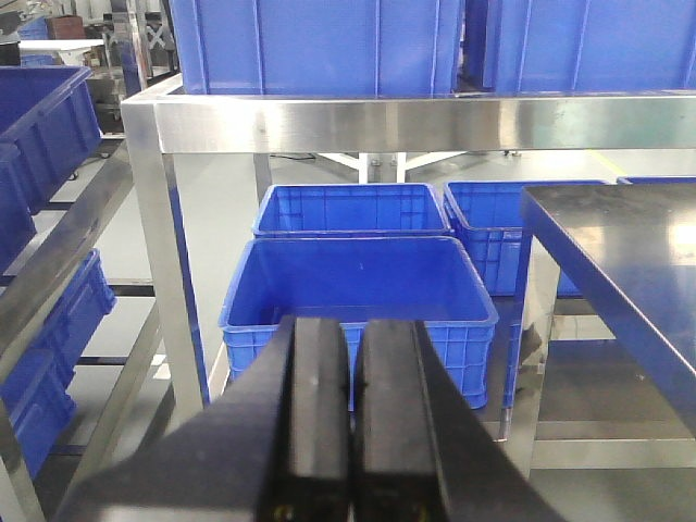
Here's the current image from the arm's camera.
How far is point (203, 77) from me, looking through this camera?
63.1 centimeters
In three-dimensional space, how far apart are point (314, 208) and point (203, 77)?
76.4 centimeters
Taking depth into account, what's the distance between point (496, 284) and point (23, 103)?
98.6 centimeters
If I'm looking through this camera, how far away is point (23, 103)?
98.3 centimeters
